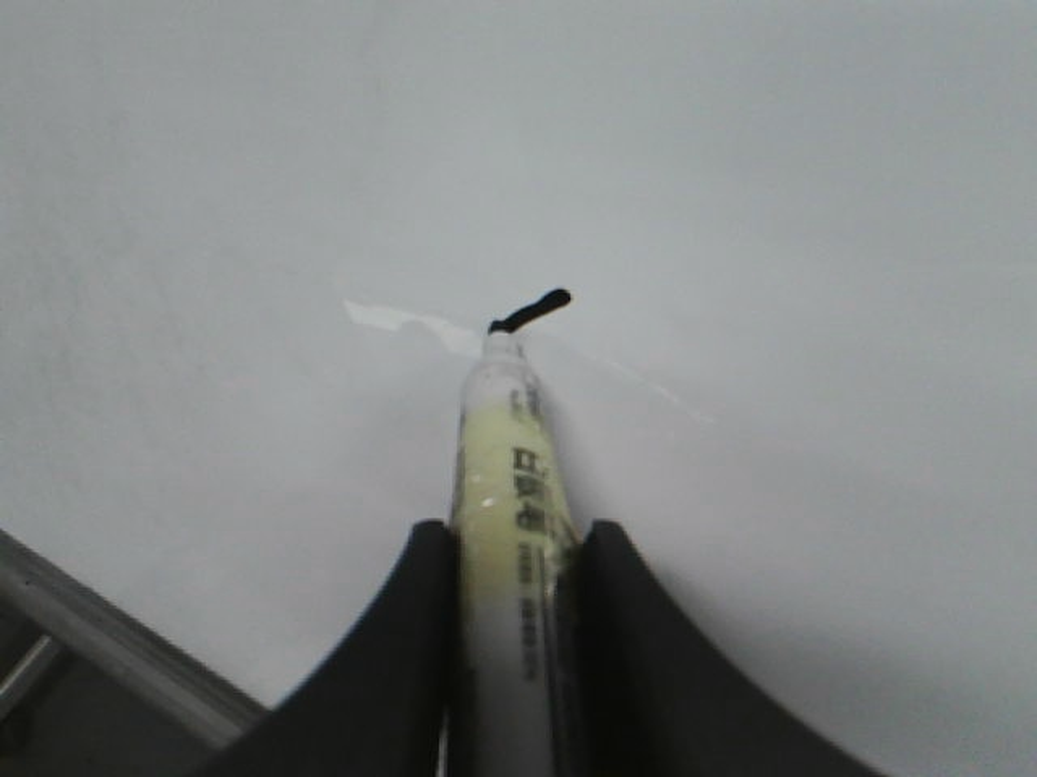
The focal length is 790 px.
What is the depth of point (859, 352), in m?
0.137
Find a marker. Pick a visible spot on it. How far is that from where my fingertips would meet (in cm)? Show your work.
Where the fingertips would meet: at (530, 587), depth ≈ 11.7 cm
Marker: at (512, 724), depth ≈ 8.4 cm
Forward = object depth − fingertip depth = 8.4 − 11.7 = -3.3 cm
Right of the fingertips ≈ -0.2 cm
Down from the fingertips ≈ 0.5 cm
Straight-line distance = √(forward² + right² + down²) = √((-3.3)² + (-0.2)² + 0.5²) = 3.3 cm
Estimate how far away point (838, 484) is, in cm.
14.0
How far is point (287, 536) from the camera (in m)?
0.202
